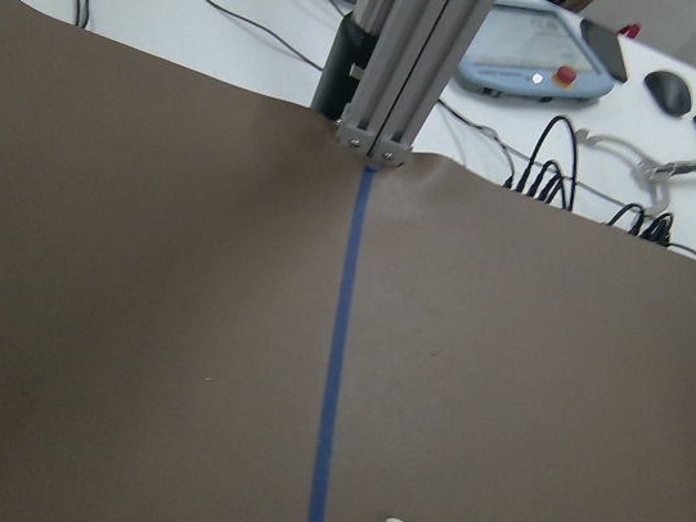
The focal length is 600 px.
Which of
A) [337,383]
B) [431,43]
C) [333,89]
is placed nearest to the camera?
[337,383]

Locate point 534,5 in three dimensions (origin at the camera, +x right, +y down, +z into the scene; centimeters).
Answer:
(31.9, -43.7, 102.1)

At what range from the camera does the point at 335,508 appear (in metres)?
0.361

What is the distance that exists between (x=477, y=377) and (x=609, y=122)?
25.92 inches

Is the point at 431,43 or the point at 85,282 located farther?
the point at 431,43

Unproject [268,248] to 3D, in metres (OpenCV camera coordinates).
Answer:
(-0.060, -0.009, 0.450)

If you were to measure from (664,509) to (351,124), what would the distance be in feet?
1.294

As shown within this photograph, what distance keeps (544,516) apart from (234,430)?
8.63 inches

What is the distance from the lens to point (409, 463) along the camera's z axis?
1.290 feet

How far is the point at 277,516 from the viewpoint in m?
0.347

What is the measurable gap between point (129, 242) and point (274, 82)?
386mm

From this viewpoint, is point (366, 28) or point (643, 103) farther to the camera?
point (643, 103)

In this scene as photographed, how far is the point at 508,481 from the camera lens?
41.1 centimetres

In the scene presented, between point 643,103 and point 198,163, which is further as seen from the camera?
point 643,103

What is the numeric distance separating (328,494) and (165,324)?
0.150m

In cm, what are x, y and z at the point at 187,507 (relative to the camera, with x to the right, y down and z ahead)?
(-9.0, 13.8, 33.4)

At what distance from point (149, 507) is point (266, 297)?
156 mm

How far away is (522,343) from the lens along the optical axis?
484 millimetres

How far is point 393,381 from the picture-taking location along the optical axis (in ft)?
1.390

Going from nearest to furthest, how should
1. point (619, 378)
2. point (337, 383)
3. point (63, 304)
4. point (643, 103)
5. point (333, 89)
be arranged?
point (63, 304)
point (337, 383)
point (619, 378)
point (333, 89)
point (643, 103)

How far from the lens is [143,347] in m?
0.376

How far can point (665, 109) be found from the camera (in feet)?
3.380

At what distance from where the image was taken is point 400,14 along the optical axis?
451 millimetres
